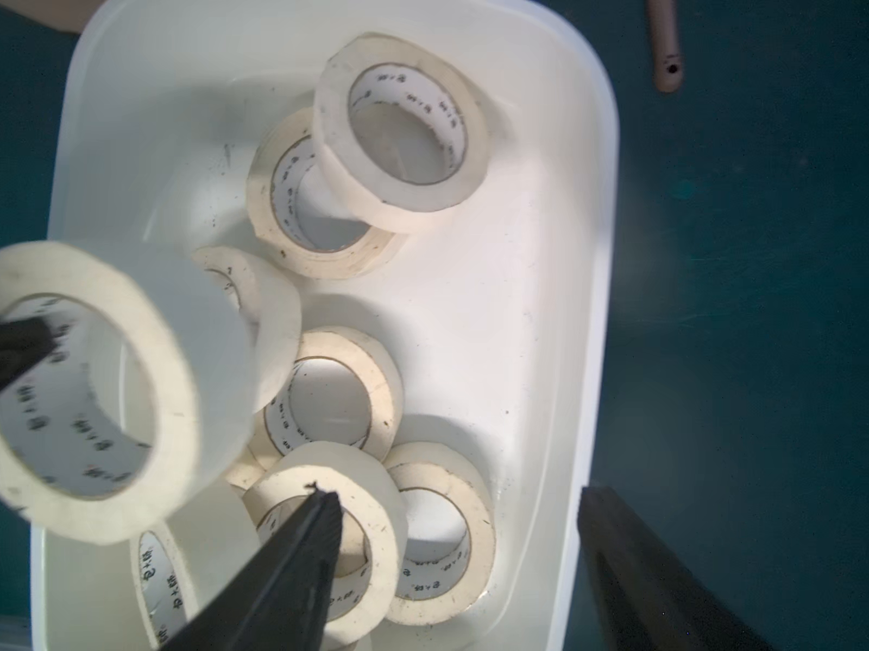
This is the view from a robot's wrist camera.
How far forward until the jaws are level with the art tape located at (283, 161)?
Approx. 22.2cm
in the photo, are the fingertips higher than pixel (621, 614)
Yes
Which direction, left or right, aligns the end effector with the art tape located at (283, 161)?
Left
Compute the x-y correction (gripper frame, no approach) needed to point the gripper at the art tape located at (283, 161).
12.4cm left, then 6.3cm up
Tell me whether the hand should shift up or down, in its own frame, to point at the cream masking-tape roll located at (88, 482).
Down
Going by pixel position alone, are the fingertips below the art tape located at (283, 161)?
Yes
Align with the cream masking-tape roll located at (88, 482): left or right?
Left
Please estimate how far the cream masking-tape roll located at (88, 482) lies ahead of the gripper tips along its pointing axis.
Approx. 4.4cm
